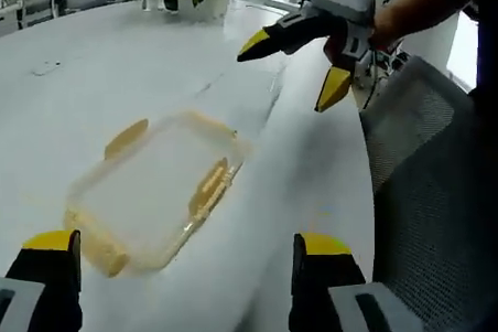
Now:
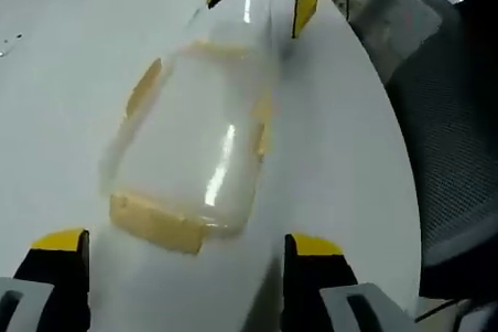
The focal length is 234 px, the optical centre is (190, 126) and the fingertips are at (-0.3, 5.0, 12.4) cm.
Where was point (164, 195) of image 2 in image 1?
[111, 223]
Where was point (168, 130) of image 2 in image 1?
[135, 178]
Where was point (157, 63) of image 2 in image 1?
[143, 122]
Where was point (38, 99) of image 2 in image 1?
[54, 122]
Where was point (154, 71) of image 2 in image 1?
[140, 127]
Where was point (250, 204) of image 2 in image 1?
[176, 251]
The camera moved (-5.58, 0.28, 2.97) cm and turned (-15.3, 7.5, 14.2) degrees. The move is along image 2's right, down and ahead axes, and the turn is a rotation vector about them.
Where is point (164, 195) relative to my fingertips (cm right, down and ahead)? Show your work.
Same point in image 1: (111, 223)
Lens distortion: too large to triangulate
Depth ≈ 15.5 cm
Right of the camera ≈ -1.8 cm
Down from the camera ≈ 4.8 cm
Offset = (right, down, depth) - fingertips = (-1.8, 4.8, 15.5) - (-0.3, 5.0, 12.4) = (-1.5, -0.2, 3.1) cm
Between the fingers? no
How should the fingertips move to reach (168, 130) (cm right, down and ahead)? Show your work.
Same point in image 1: (135, 178)
Lens distortion: small
Without the rotation = (135, 178) rotated by (15.3, -7.5, -14.2) degrees = (111, 132)
Disparity in x = 111 - 168 = -57 px
Pixels from centre = 111 - 190 = -79 px
Depth = (focal length × move right - pixels from centre × move ahead) / disparity = (234 × (-5.58) - (-79) × 2.97) / (-57) = (-1305.72 - (-234.63)) / (-57) = -1071.09 / (-57) = 18.8 cm
Right of the camera = (x - centre x) × depth / focal length = (168 - 190) × 18.8 / 234 = -1.8 cm
Down from the camera = (y - centre y) × depth / focal length = (130 - 126) × 18.8 / 234 = 0.3 cm
Offset = (right, down, depth) - fingertips = (-1.8, 0.3, 18.8) - (-0.3, 5.0, 12.4) = (-1.5, -4.7, 6.4) cm
Between the fingers? no
